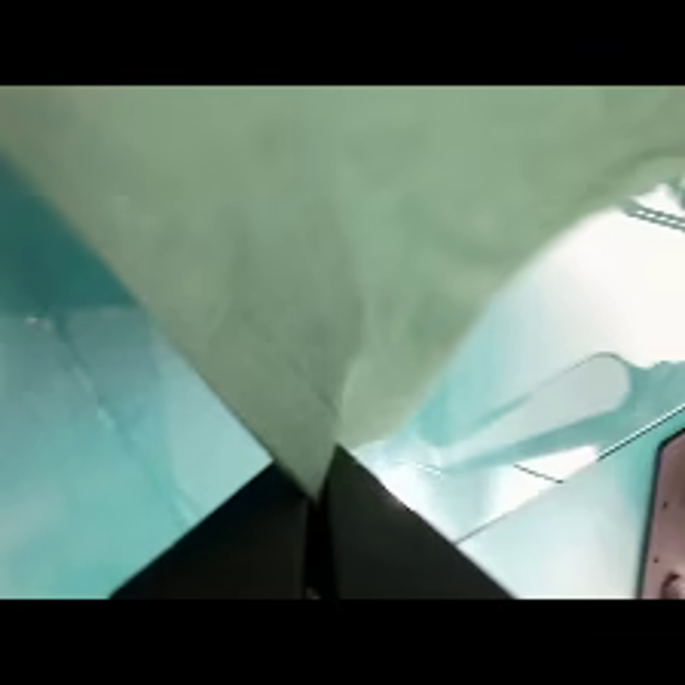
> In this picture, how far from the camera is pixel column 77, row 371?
Roughly 23.8 centimetres.
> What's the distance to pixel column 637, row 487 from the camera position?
Roughly 50.5 centimetres.
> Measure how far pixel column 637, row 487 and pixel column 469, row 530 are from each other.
Roughly 17.3 centimetres.
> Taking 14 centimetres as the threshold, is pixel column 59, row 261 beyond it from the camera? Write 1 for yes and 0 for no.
1
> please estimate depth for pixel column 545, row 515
Roughly 44.5 centimetres.
